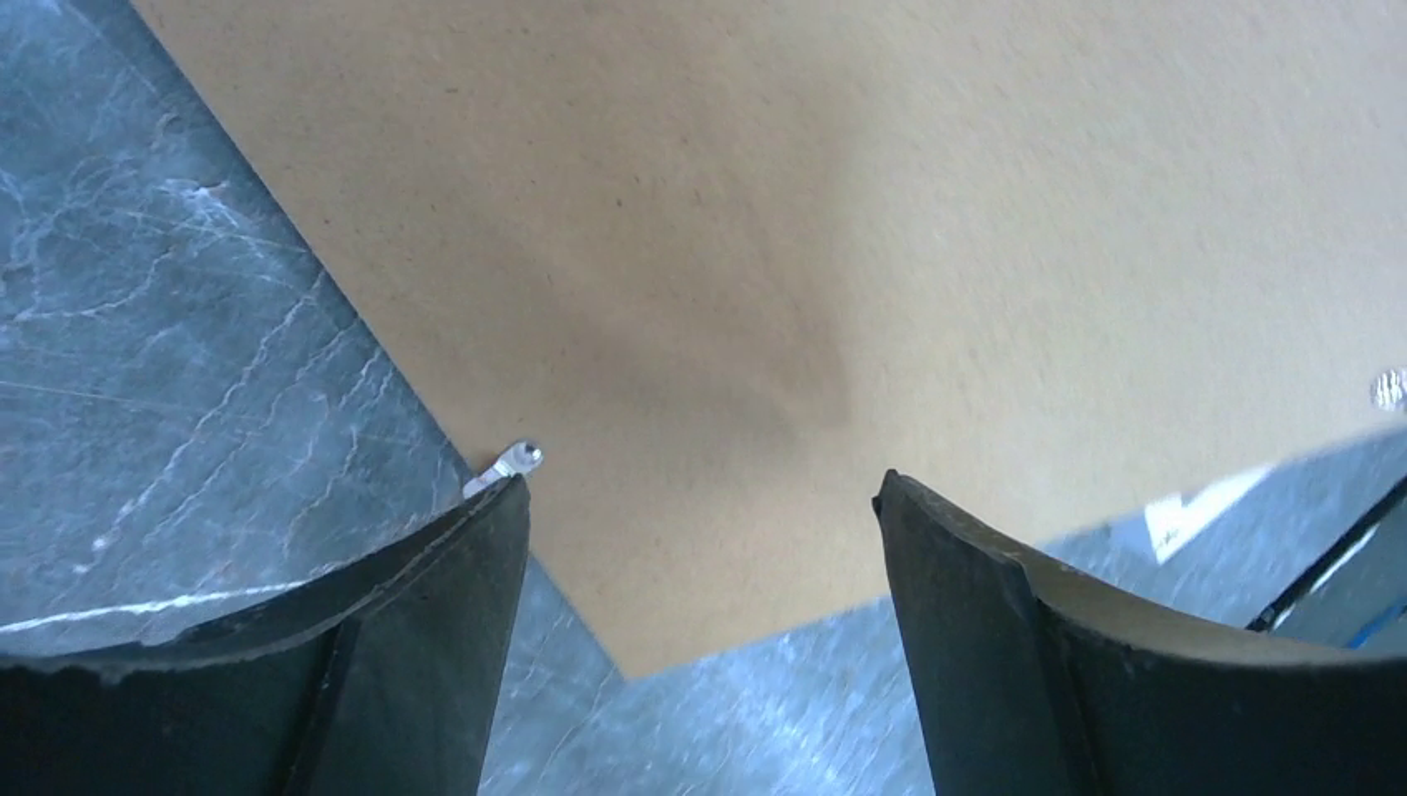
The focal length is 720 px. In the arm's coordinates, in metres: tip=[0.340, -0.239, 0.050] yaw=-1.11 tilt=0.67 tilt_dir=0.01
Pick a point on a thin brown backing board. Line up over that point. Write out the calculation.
Thin brown backing board: at (774, 247)
Going straight down, the gripper lands at: (656, 431)
Gap right in the image: about 0.030 m
Gap up in the image: about 0.045 m
Image right, in the arm's axes = (cos(yaw), sin(yaw)) = (cos(-1.11), sin(-1.11)) = (0.445, -0.896)
Image up, in the arm's axes = (-sin(yaw), cos(yaw)) = (0.896, 0.445)
Move = gap right * image right + gap up * image up = 0.030 * (0.445, -0.896) + 0.045 * (0.896, 0.445) = (0.054, -0.007) m
New position = tip + move = (0.340, -0.239) + (0.054, -0.007) = (0.394, -0.246) m
Length of the move = sqrt(0.054^2 + (-0.007)^2) = 0.054 m
Lined up before the move (within 0.02 m)? 0.054 >= 0.02, so no
